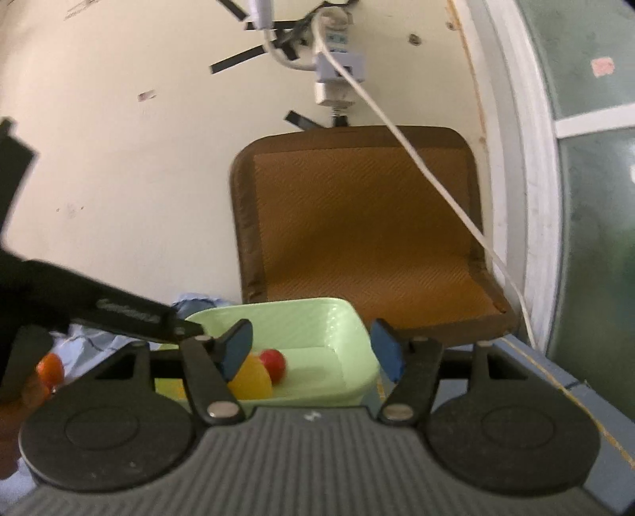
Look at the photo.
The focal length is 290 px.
> distance camera point (142, 272)
Roughly is fine.
It's 45 cm away.
> Please estimate how far point (414, 252) lies from point (247, 14). Roughly is fine.
Estimated: 48 cm.
> Estimate the distance between the camera and point (521, 289). Roughly is fine.
Looks like 40 cm.
> How far is point (304, 204) to point (142, 272)? Roughly is fine.
Close to 30 cm.
> Looking at this photo, what's the depth of point (83, 174)? Roughly is fine.
41 cm, roughly.
